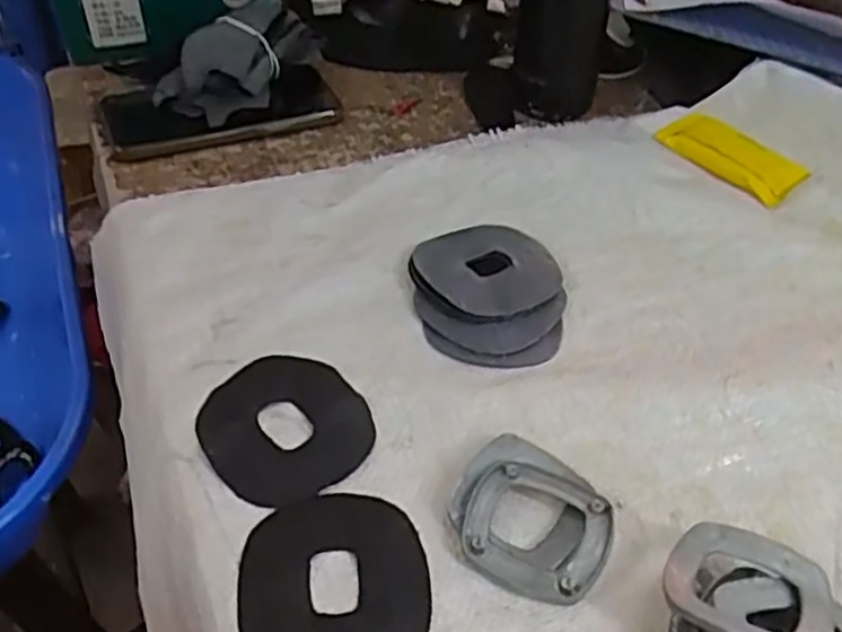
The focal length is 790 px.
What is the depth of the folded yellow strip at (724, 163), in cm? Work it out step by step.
Edge pixels: (673, 121), (791, 190)
Actual size ≈ 9.5 cm
Size in pixels = √((791 − 673)² + (190 − 121)²) = 137 px
Distance from the camera = focal length × actual size ÷ size in pixels = 790 × 9.5 ÷ 137 = 54.8 cm
